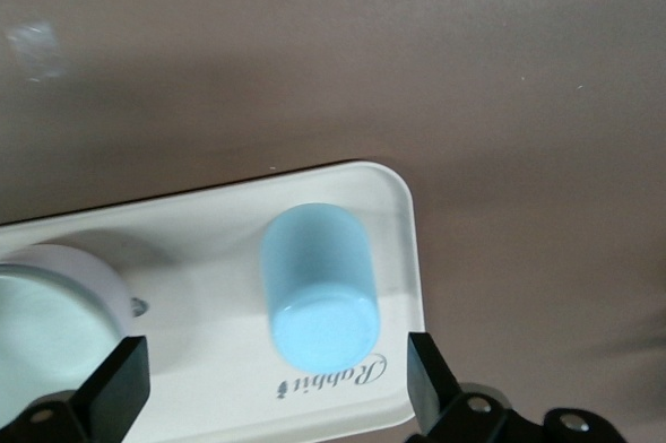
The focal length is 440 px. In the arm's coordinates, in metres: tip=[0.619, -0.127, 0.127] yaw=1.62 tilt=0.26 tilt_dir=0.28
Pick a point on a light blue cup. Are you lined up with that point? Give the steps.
Light blue cup: pixel (318, 276)
Going straight down, the gripper lands at: (278, 206)
Gap right in the picture ≈ 0.019 m
Gap up in the picture ≈ -0.007 m
Picture right, in the arm's axes = (cos(yaw), sin(yaw)) = (cos(1.62), sin(1.62)) = (-0.049, 0.999)
Picture up, in the arm's axes = (-sin(yaw), cos(yaw)) = (-0.999, -0.049)
Move = gap right · picture right + gap up · picture up = 0.019 · (-0.049, 0.999) + (-0.007) · (-0.999, -0.049) = (0.006, 0.019) m
New position = tip + move = (0.619, -0.127) + (0.006, 0.019) = (0.625, -0.108) m
Length of the move = √(0.006² + 0.019²) = 0.01992 m
Lined up (within 0.02 m)? 0.01992 < 0.02, so yes
